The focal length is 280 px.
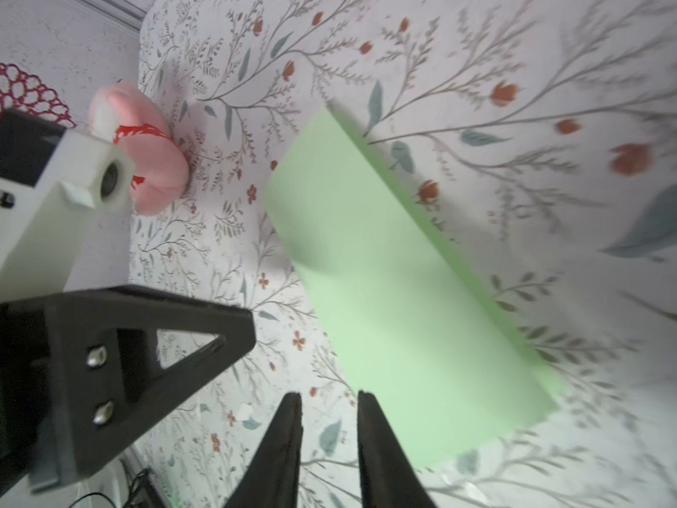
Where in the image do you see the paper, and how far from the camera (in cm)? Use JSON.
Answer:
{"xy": [401, 286], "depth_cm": 15.7}

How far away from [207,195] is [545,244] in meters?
0.321

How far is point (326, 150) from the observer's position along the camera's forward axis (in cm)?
19.6

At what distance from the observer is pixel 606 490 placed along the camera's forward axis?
4.52 inches

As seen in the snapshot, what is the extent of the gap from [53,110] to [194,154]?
14.31 inches

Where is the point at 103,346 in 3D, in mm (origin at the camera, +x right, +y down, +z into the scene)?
(-94, 35, 111)

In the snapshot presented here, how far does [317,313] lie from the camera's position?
0.212 metres

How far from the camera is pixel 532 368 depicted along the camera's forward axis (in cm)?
12.6

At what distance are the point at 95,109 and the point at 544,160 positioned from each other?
460 millimetres

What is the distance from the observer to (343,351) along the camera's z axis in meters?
0.184

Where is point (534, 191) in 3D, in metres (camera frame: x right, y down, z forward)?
(0.087, -0.026, 0.129)

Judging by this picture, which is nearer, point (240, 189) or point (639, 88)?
point (639, 88)

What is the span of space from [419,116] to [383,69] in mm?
43

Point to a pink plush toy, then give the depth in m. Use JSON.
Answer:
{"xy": [146, 162], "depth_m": 0.300}

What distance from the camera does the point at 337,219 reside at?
18.9 cm

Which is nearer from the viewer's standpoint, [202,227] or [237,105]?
[237,105]

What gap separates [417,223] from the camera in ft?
0.509

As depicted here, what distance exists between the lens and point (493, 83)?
13.9cm

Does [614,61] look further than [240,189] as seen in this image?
No
